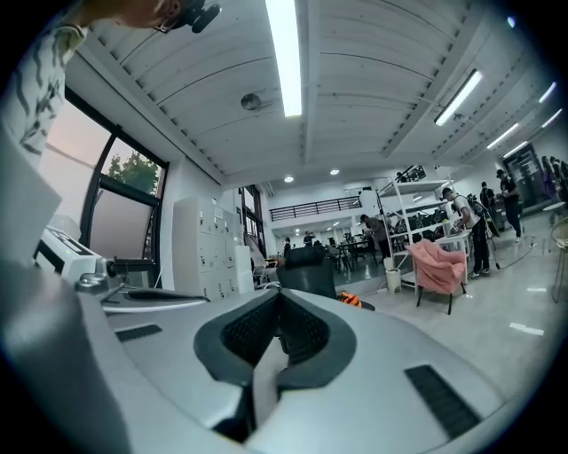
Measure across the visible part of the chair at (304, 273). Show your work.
True size ≈ 51.2 cm
Endpoints: (277, 273), (333, 273)
Size in pixels = 333 - 277 = 56 px
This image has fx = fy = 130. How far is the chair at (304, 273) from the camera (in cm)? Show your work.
Distance from the camera = focal length × true size / size in pixels = 130 × 51.2 / 56 = 118.9 cm
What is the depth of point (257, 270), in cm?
279.8
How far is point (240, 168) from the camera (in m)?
2.667
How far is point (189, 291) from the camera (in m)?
1.208
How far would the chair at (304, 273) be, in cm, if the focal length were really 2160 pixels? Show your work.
Distance from the camera = focal length × true size / size in pixels = 2160 × 51.2 / 56 = 1974.9 cm
